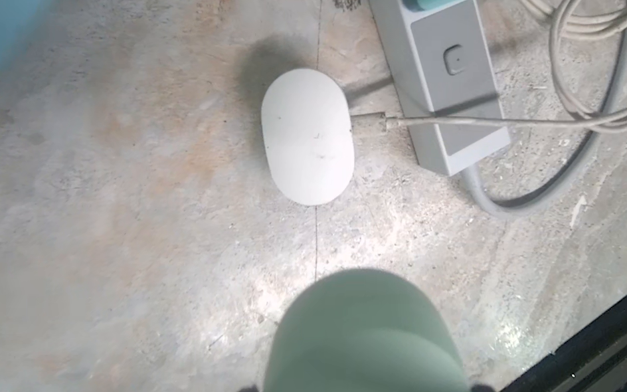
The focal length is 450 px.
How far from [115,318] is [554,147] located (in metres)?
0.271

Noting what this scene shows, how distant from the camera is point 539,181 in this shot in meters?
0.283

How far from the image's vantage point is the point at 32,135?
0.655 ft

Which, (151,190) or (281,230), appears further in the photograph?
(281,230)

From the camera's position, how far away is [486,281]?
0.285 m

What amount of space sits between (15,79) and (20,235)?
62 mm

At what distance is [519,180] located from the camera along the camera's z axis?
0.278m

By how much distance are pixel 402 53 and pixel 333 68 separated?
0.121ft

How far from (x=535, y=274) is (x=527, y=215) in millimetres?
45

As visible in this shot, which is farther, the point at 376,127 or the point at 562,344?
the point at 562,344

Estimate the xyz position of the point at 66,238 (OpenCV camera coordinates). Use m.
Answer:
(-0.108, 0.016, 0.212)

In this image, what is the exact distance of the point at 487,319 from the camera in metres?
0.291

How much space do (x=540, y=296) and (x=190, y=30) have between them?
271 mm

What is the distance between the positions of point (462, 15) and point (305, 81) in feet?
0.284

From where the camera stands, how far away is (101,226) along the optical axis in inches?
8.46

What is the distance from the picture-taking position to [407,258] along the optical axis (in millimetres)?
265

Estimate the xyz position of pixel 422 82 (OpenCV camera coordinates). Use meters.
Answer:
(0.054, -0.053, 0.213)

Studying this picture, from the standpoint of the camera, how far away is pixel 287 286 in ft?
0.809

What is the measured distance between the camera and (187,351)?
9.41 inches

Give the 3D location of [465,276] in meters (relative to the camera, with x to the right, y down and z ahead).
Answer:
(0.097, 0.047, 0.279)

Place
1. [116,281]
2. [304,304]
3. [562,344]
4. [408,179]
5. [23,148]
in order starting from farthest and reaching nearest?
[562,344]
[408,179]
[116,281]
[23,148]
[304,304]

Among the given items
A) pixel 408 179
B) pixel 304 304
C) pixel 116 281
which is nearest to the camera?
pixel 304 304

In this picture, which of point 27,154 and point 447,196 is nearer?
point 27,154
